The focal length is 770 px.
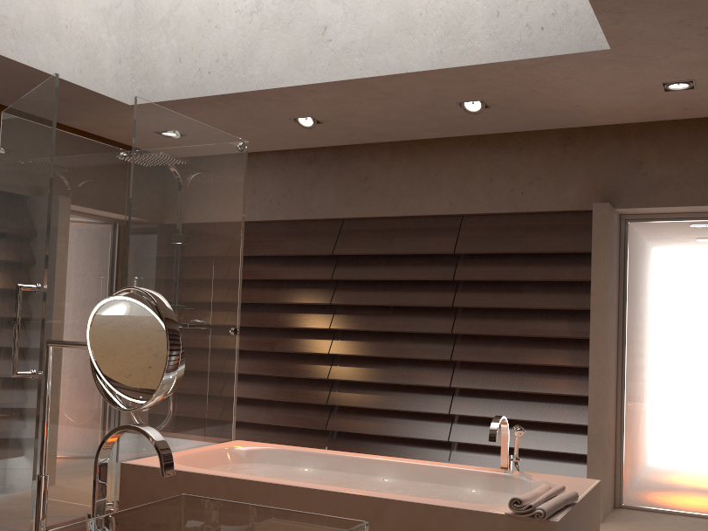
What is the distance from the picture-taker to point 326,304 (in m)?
5.91

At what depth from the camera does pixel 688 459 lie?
497 centimetres

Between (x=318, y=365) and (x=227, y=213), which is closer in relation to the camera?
(x=227, y=213)

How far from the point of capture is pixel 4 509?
3.56 metres

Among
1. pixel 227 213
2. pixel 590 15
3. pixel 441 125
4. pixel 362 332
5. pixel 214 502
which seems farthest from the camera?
pixel 362 332

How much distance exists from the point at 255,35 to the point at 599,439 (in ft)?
10.5

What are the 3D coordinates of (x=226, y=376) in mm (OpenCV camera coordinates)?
(-704, 617, 4301)

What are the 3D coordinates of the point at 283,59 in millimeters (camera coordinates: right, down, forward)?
(-399, -1166, 4462)

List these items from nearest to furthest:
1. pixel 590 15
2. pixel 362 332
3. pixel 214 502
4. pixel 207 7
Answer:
pixel 214 502 < pixel 590 15 < pixel 207 7 < pixel 362 332

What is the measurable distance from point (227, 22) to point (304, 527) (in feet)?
12.6

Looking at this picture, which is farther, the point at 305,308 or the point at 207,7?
the point at 305,308

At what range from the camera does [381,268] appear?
18.9 feet

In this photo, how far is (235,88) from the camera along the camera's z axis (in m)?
4.60

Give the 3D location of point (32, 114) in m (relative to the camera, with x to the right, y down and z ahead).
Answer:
(-1.47, -0.69, 3.65)

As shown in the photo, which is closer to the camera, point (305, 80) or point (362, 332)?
point (305, 80)

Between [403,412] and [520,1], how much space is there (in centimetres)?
301

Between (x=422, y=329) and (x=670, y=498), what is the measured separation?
2001 millimetres

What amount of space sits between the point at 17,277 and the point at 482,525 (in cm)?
238

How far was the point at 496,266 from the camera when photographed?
17.6ft

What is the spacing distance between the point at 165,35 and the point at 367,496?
3.22m

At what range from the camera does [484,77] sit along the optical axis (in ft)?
13.5

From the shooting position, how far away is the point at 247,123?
5.27 m

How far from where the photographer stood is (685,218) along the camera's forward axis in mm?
5114
